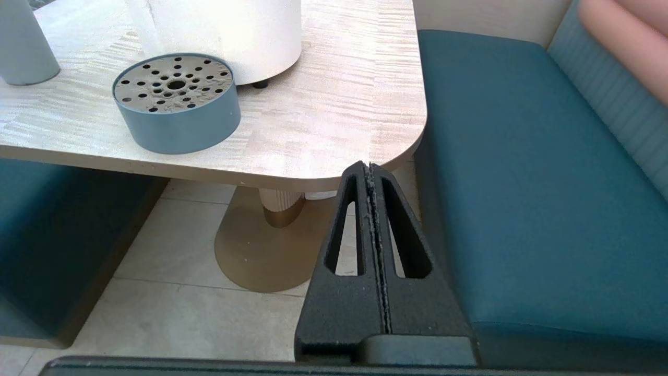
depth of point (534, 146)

Looking through the camera, point (534, 146) is about 86.3 centimeters away.

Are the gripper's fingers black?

Yes, the gripper's fingers are black.

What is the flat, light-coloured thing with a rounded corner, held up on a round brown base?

A table

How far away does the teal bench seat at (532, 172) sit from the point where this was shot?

From where the picture was taken, the teal bench seat at (532, 172) is about 79.9 centimeters away.

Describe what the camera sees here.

A black gripper with two pointed fingers reaches toward a light table with a rounded corner. On the table are a round blue-grey container with a holed top, a larger white object and part of a grey cylinder. Padded seating stands on both sides of the table, over a pale tiled floor.

